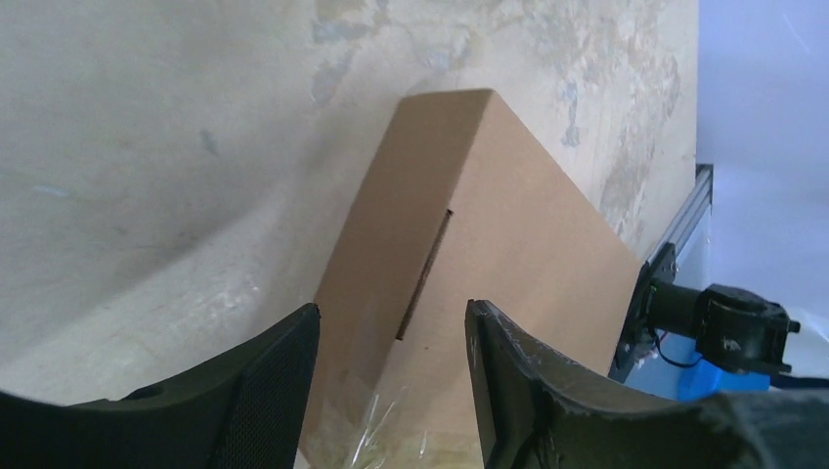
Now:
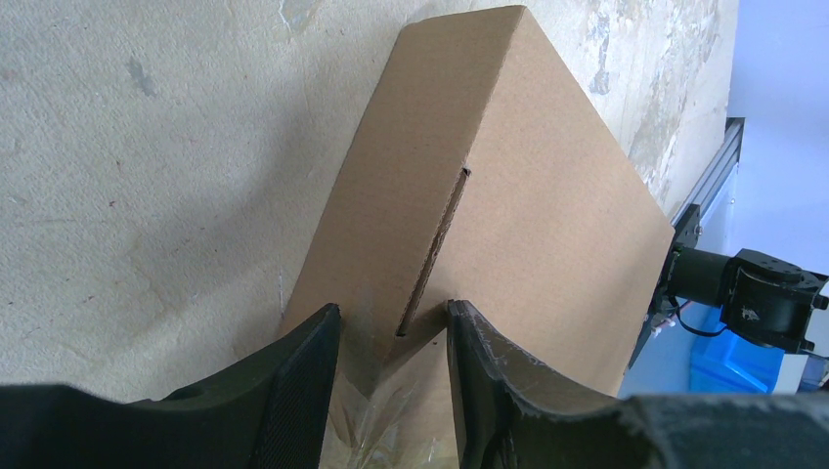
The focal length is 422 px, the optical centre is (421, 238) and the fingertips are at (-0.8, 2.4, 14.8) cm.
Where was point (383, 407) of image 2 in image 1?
[384, 398]
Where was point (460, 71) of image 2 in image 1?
[446, 137]
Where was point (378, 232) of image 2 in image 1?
[381, 259]
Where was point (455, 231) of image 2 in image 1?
[441, 258]
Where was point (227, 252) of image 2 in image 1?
[260, 274]
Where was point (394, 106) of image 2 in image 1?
[395, 161]
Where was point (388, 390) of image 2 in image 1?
[388, 384]
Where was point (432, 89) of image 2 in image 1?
[424, 149]
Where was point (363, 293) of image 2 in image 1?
[368, 307]
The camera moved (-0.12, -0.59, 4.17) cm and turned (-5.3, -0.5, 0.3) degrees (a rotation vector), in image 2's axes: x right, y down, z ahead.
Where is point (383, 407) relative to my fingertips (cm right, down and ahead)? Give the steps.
Match in image 1: (384, 398)
Lens distortion: small
Without the rotation = (384, 398) rotated by (5.3, 0.5, -0.3) degrees = (389, 355)
Shift in y = 355 − 407 = -52 px
Pixels from centre = 355 − 238 = 117 px
Depth = (focal length × move down − pixels from centre × move ahead) / shift = (422 × (-0.59) − 117 × 4.17) / (-52) = (-248.98 − 487.89) / (-52) = -736.87 / (-52) = 14.2 cm
Right of the camera = (x − centre x) × depth / focal length = (383 − 421) × 14.2 / 422 = -1.3 cm
Down from the camera = (y − centre y) × depth / focal length = (407 − 238) × 14.2 / 422 = 5.7 cm
From the fingertips = (right, down, depth) − fingertips = (-1.3, 5.7, 14.2) − (-0.8, 2.4, 14.8) = (-0.5, 3.3, -0.6) cm
Between the fingers? maybe
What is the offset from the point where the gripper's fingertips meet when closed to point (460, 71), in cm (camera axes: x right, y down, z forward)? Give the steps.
Match in image 1: (446, 137)
Lens distortion: small
Without the rotation = (446, 137) rotated by (5.3, 0.5, -0.3) degrees = (450, 94)
Shift in y = 94 − 71 = 23 px
Pixels from centre = 94 − 238 = -144 px
Depth = (focal length × move down − pixels from centre × move ahead) / shift = (422 × (-0.59) − (-144) × 4.17) / 23 = (-248.98 − (-600.48)) / 23 = 351.5 / 23 = 15.3 cm
Right of the camera = (x − centre x) × depth / focal length = (460 − 421) × 15.3 / 422 = 1.4 cm
Down from the camera = (y − centre y) × depth / focal length = (71 − 238) × 15.3 / 422 = -6.1 cm
From the fingertips = (right, down, depth) − fingertips = (1.4, -6.1, 15.3) − (-0.8, 2.4, 14.8) = (2.2, -8.5, 0.5) cm
Between the fingers? no
